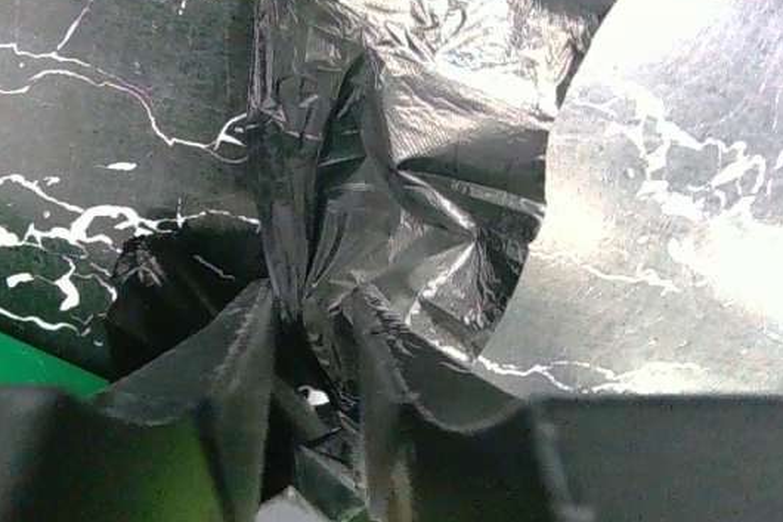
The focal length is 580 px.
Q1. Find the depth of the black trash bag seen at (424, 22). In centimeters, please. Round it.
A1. Around 19 cm

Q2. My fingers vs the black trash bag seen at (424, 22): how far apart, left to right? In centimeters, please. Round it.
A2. Right by 4 cm

